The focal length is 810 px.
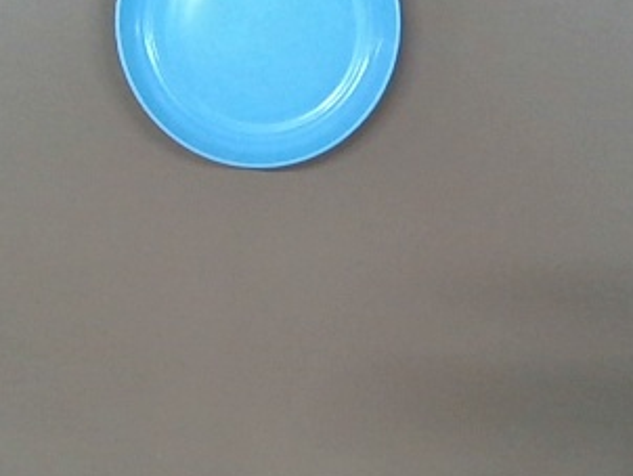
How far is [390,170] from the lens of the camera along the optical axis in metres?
0.61

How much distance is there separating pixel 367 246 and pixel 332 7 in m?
0.18

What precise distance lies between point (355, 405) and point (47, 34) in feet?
1.20

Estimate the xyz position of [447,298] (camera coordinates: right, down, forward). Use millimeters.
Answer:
(100, 46, 628)

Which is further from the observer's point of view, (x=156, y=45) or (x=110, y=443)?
(x=110, y=443)

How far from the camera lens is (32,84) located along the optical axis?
0.59m

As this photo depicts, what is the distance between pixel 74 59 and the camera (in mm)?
587

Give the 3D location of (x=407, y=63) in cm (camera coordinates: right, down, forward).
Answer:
(6.6, -12.7, 59.0)

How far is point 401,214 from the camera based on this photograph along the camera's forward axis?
614mm

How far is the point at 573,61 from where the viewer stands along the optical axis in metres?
0.59

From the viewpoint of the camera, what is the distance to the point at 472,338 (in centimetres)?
63.5

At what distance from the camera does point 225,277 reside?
0.62 metres

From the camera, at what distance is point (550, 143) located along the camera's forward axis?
603mm

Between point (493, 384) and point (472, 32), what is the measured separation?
0.889ft

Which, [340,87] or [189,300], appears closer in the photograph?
[340,87]

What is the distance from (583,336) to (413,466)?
16.9 centimetres

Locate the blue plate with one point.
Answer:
[258,24]

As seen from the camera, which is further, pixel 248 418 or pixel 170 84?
pixel 248 418
